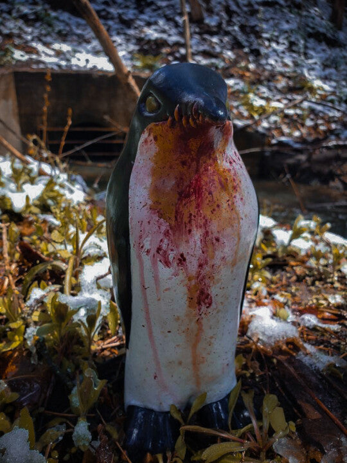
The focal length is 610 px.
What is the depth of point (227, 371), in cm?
79.5
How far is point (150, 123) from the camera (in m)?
0.70
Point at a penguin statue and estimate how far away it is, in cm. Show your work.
Location: (180, 253)
Endpoints: (170, 449), (186, 63)
Span in the image = √((186 - 170)² + (449 - 63)²) = 386 px
Actual span ≈ 45.0 cm
Distance = focal length · actual span / span in the image = 610 · 45.0 / 386 = 71.1 cm
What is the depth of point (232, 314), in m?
0.77
